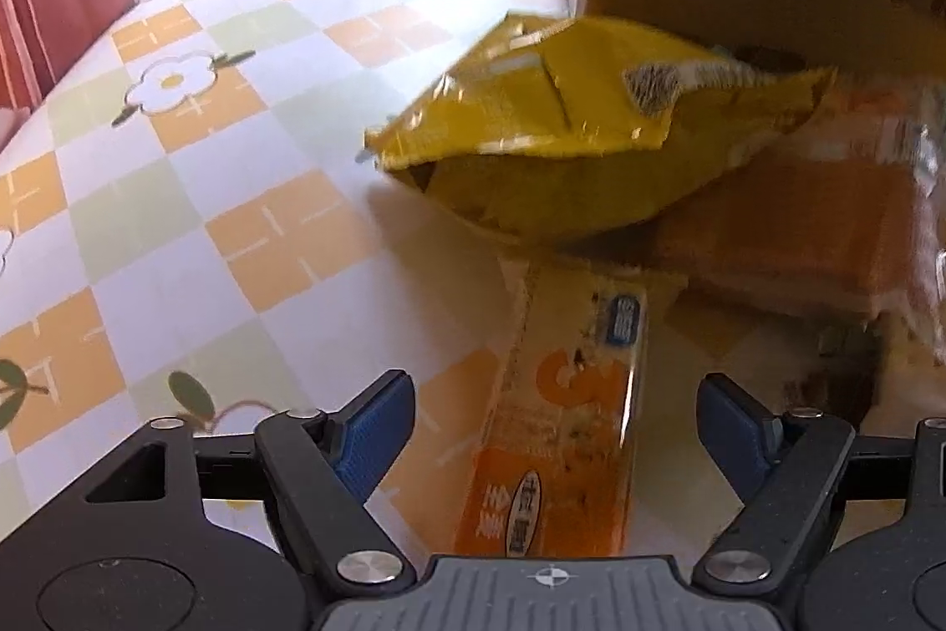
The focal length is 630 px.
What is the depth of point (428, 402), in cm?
18.4
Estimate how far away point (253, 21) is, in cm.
32.8
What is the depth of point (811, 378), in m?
0.198
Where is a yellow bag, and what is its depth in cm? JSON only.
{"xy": [558, 131], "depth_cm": 14.7}
